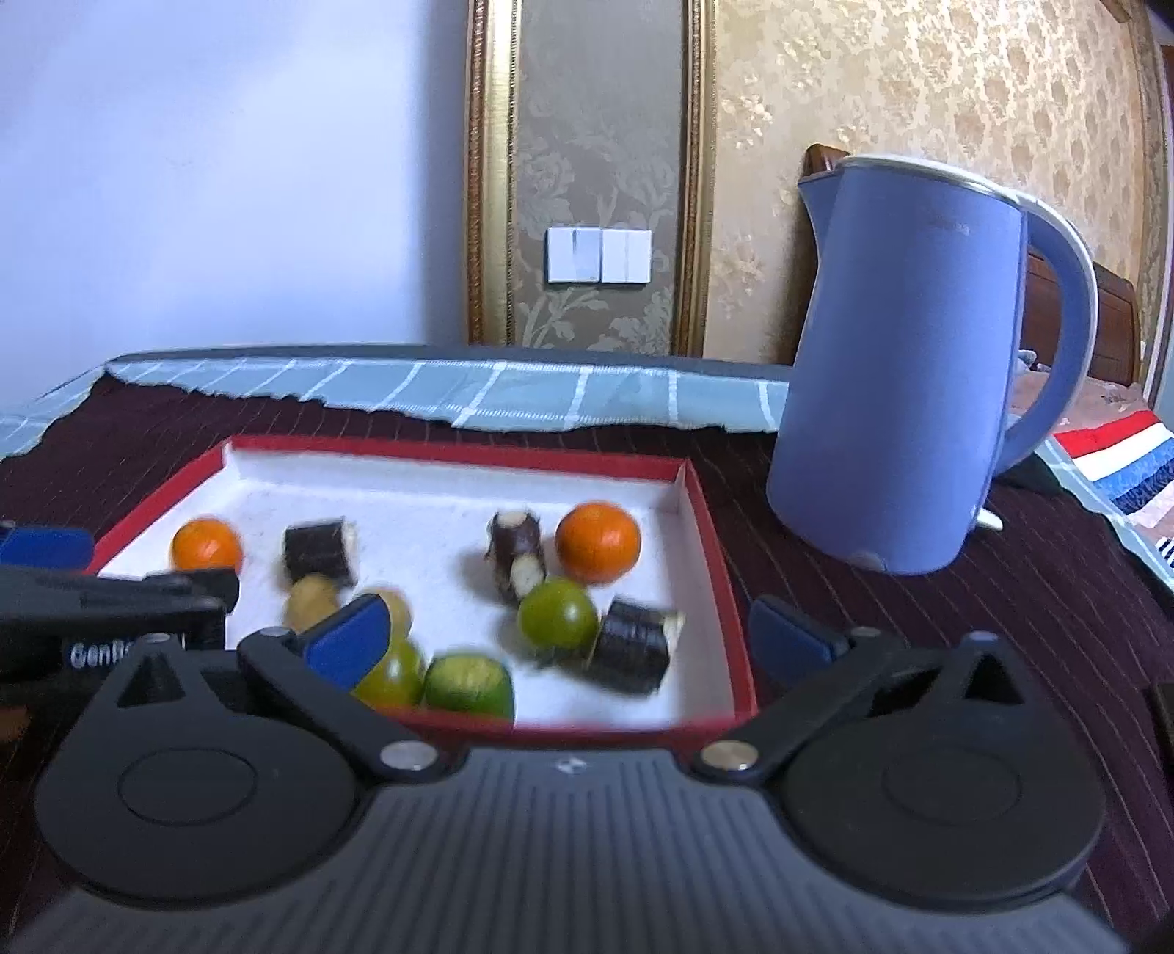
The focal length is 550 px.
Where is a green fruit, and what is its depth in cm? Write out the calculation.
Pixel: (556, 617)
Edge pixels: (557, 577), (557, 649)
Apparent span = 649 - 577 = 72 px
Real span ≈ 3.0 cm
Distance from the camera = focal length × real span / apparent span = 550 × 3.0 / 72 = 22.9 cm
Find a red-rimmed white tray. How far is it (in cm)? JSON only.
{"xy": [422, 505], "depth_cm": 32.6}
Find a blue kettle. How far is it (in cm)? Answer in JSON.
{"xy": [894, 435], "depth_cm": 25.6}
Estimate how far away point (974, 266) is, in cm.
20.7
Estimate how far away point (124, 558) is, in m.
0.230
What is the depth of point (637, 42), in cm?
69.7
